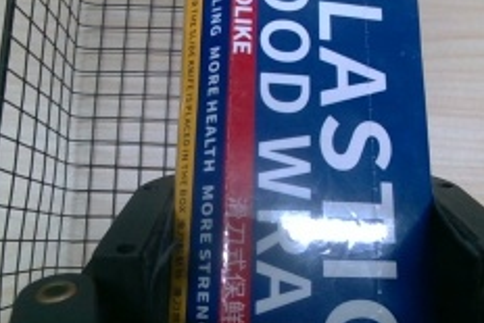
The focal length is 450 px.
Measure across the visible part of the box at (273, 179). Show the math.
Physical size ~ 4.9 cm
Edge pixels: (176, 179), (428, 179)
Size in pixels = 428 - 176 = 252 px
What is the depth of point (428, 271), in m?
0.084
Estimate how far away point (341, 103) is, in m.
0.091
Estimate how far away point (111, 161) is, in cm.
23.6
